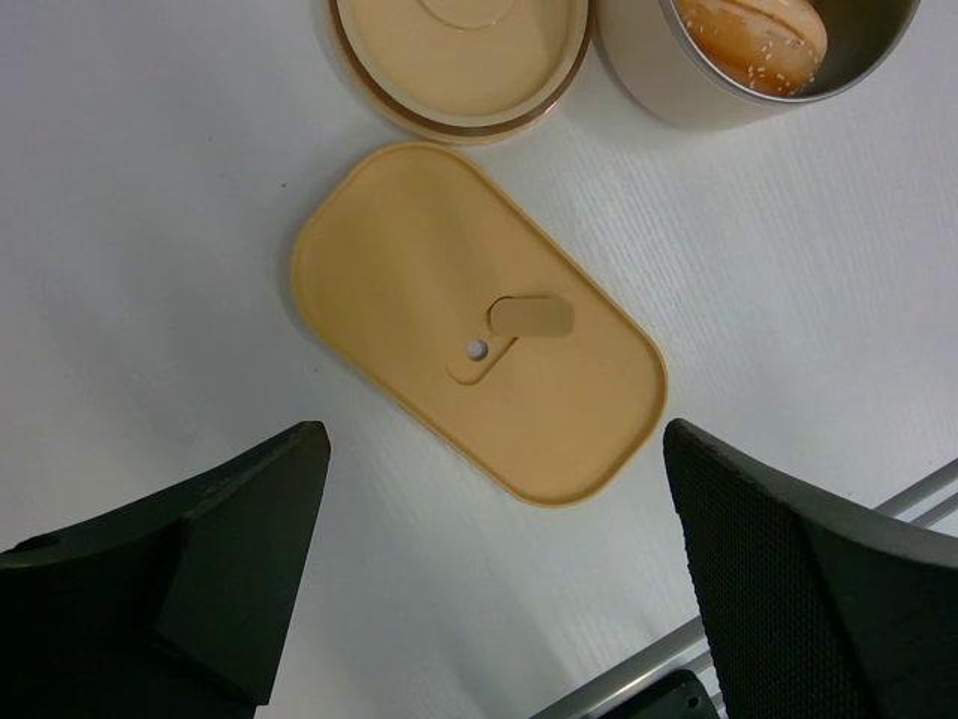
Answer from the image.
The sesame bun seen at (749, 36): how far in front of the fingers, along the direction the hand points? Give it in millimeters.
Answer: 155 millimeters.
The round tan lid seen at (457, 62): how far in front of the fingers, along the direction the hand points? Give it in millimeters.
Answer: 174 millimeters.
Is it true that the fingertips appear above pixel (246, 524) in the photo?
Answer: Yes.
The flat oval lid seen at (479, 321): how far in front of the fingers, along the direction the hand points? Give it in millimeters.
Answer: 107 millimeters.
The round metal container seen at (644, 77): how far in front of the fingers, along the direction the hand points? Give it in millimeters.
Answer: 172 millimeters.
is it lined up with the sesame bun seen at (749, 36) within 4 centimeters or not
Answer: No.
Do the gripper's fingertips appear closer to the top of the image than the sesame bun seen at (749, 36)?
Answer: No.
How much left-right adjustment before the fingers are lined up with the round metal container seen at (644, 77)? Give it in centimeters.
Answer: Right by 6.5 centimeters.
